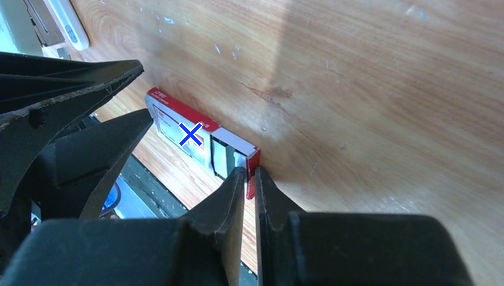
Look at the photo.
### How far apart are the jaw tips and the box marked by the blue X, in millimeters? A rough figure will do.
approximately 42 mm

